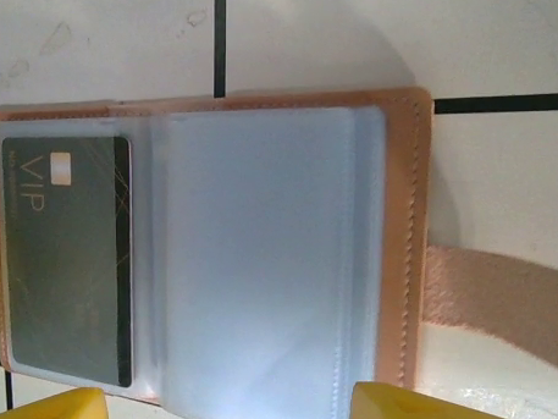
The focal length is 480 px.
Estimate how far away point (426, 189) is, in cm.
12.4
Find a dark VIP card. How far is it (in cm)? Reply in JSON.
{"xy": [65, 182], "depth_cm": 16.4}
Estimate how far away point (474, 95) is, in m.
0.120
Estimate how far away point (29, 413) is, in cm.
7.9
